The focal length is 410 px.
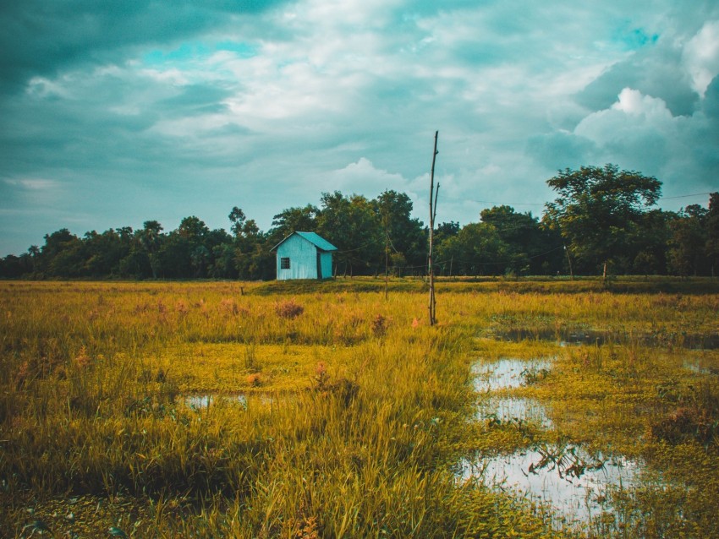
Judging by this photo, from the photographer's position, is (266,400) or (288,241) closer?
(266,400)

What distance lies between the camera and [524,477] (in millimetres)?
3682

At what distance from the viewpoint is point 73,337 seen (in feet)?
32.3

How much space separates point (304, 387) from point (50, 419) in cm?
289

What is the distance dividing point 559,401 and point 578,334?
22.9ft

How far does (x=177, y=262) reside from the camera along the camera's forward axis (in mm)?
64000

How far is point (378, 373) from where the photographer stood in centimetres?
625

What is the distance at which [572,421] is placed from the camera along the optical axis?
496 centimetres

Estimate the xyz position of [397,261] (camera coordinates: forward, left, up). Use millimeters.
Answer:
(45219, -4286, 895)

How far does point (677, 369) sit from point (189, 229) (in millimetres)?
75060

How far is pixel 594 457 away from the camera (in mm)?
3996

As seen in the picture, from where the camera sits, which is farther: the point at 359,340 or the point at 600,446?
the point at 359,340

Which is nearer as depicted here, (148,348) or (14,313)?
(148,348)

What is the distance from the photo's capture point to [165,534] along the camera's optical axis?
2658 millimetres

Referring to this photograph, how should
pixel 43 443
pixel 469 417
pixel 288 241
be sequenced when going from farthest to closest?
1. pixel 288 241
2. pixel 469 417
3. pixel 43 443

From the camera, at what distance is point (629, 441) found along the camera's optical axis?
4355 millimetres

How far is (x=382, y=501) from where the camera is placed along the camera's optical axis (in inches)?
115

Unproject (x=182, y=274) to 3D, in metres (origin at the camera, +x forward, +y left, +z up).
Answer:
(66.19, 28.88, -0.76)

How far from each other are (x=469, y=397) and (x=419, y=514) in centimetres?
328

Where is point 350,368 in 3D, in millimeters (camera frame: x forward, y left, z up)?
(6836, 150, -1673)

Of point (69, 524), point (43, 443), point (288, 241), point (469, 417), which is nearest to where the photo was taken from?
point (69, 524)

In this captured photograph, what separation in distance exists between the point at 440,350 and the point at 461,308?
788cm

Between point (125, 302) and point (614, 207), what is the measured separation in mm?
34360
